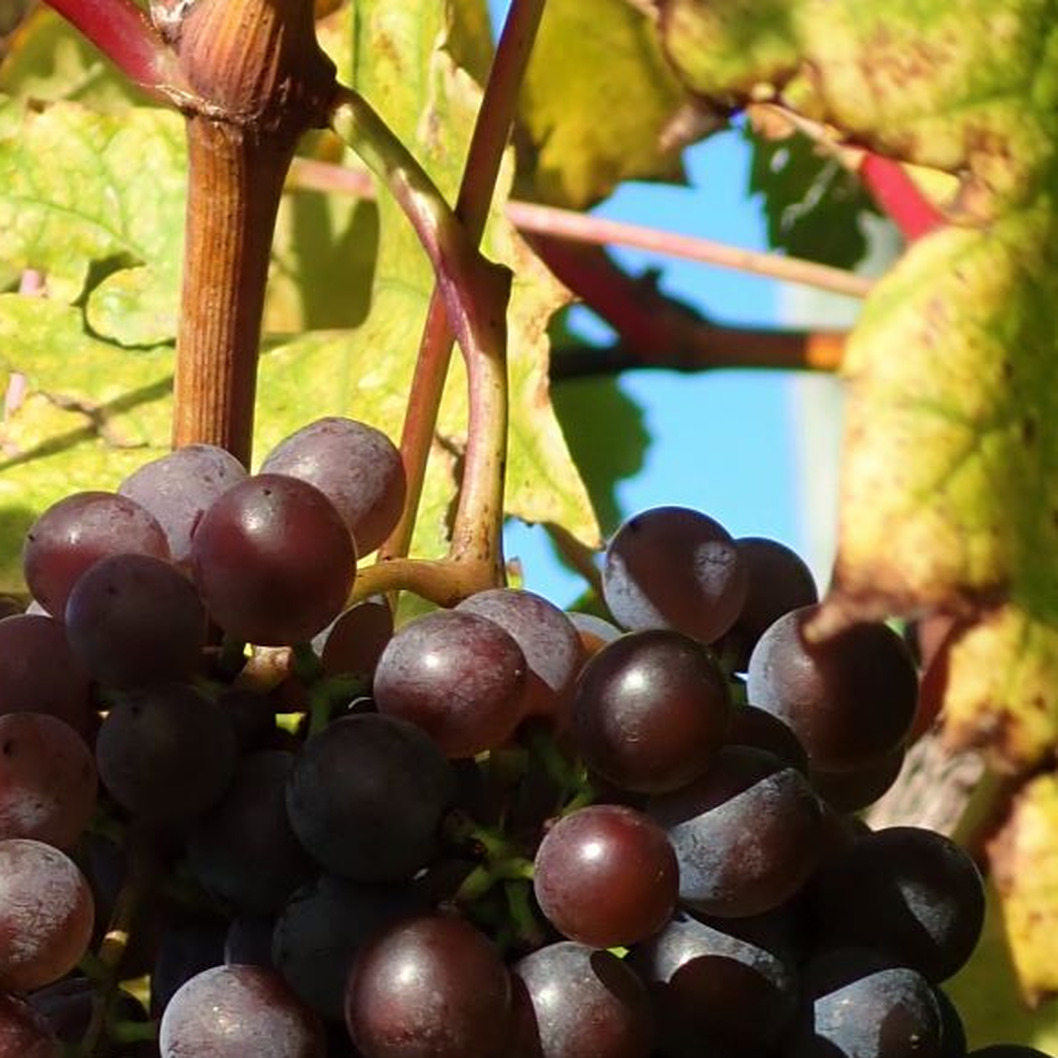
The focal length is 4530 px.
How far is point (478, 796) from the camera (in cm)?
39.3
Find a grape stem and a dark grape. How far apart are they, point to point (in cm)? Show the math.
Grape stem: at (468, 328), depth ≈ 42.9 cm
Dark grape: at (428, 1000), depth ≈ 37.0 cm
Gap across the image ≈ 5.7 cm
Depth gap = 42.9 - 37.0 = 5.9 cm
Straight-line distance = √(gap across the image² + depth gap²) = √(5.7² + 5.9²) = 8.2 cm
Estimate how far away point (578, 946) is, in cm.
38.2
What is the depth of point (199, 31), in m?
0.43
